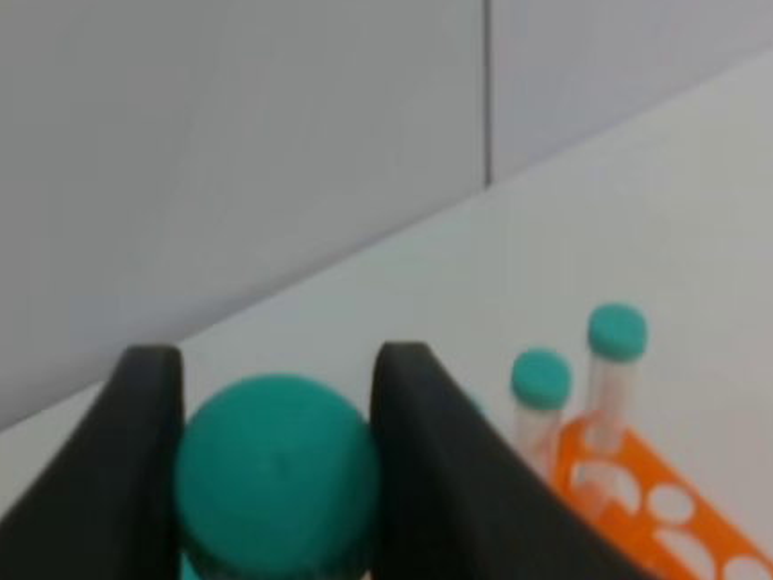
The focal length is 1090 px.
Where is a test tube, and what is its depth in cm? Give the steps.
Location: (276, 484)
Opposite edges: (174, 477), (378, 477)
Apparent size = 378 - 174 = 204 px
Physical size ≈ 1.9 cm
Distance = focal length × physical size / apparent size = 1090 × 1.9 / 204 = 10.2 cm
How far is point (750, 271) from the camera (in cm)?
54.2
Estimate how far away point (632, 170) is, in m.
0.61
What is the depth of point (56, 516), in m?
0.08
